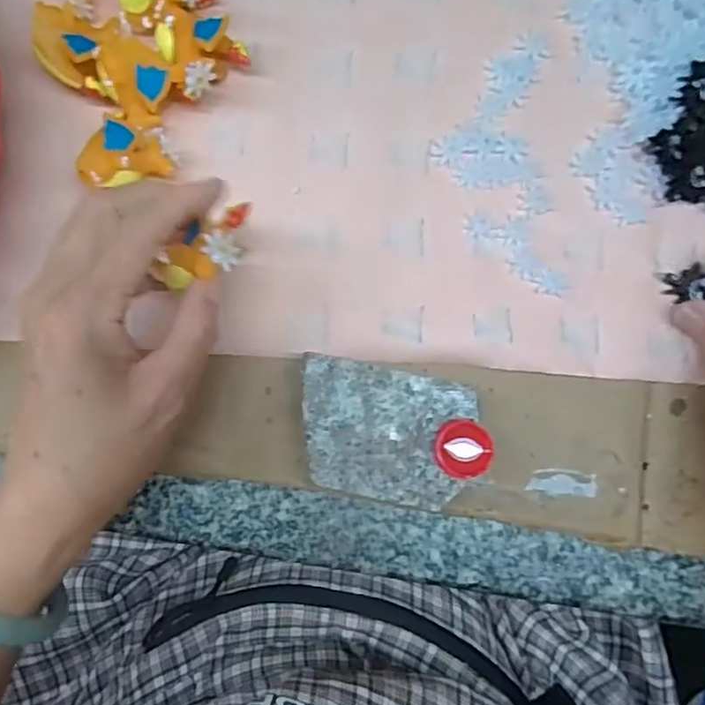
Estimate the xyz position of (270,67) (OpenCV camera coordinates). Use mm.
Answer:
(-44, -146, 324)

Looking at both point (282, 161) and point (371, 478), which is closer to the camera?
point (371, 478)

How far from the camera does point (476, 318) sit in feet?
1.014

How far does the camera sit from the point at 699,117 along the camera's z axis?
331 mm

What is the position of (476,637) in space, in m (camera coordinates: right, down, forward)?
(0.065, 0.154, 0.338)

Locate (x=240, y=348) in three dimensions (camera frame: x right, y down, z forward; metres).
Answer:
(-0.056, -0.001, 0.298)

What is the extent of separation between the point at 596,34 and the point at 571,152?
0.062 m

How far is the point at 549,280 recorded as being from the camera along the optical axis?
0.318m

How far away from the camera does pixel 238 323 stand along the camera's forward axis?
0.300 m

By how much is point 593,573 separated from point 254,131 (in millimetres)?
274

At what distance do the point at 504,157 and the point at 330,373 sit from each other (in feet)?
0.459

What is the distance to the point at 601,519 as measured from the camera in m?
0.309

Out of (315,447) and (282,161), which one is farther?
(282,161)

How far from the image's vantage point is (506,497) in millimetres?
306

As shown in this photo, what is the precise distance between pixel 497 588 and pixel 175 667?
0.174 metres

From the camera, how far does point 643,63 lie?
330 millimetres

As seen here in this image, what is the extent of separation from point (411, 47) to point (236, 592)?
0.999 feet

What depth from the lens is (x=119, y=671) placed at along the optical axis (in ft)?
1.070

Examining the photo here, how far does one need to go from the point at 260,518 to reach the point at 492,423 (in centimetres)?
12.3

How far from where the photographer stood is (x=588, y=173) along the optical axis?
1.079ft

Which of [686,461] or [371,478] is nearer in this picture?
[371,478]
